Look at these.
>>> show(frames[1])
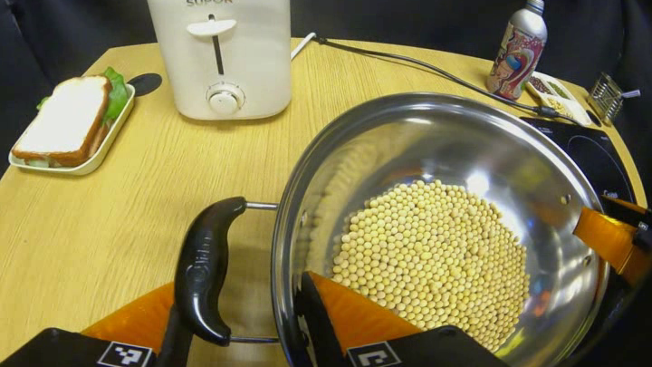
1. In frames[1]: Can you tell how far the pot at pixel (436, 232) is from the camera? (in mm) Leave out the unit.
210
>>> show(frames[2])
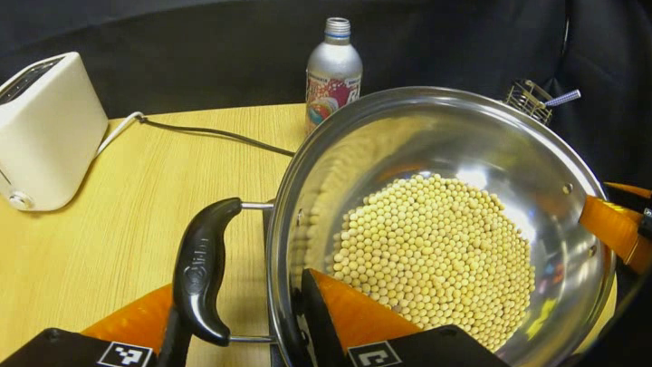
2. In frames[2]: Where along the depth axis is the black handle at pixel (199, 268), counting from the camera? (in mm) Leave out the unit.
105
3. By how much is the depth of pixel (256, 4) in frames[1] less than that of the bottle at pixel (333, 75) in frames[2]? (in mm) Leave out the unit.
123
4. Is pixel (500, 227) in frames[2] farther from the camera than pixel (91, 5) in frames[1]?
no
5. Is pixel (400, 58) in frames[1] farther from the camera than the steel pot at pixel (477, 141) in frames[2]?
yes
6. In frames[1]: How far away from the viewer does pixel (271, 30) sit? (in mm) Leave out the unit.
195
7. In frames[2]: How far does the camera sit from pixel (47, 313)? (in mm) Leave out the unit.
153
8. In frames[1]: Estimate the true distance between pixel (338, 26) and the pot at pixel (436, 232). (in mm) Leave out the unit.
465
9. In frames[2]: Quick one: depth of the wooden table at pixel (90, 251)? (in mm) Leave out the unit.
215
